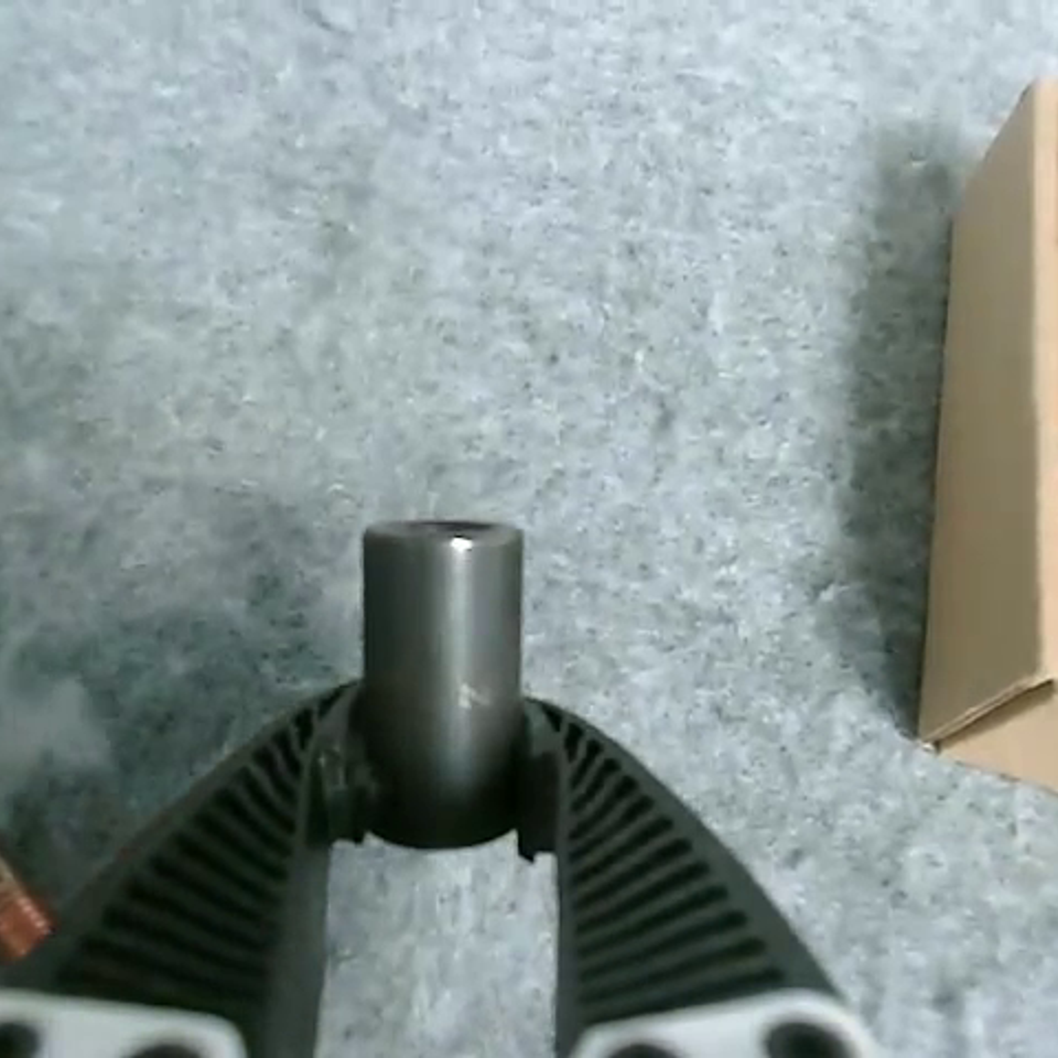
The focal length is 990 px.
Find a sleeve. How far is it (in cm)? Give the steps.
Location: (444, 640)
Edges: (362, 684), (521, 684)
Size in pixels = 521 - 362 = 159 px
True size: about 1.8 cm
Distance from the camera = focal length * true size / size in pixels = 990 * 1.8 / 159 = 11.2 cm
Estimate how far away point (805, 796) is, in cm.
18.0
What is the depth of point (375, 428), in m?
0.205
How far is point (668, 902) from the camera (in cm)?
8.7
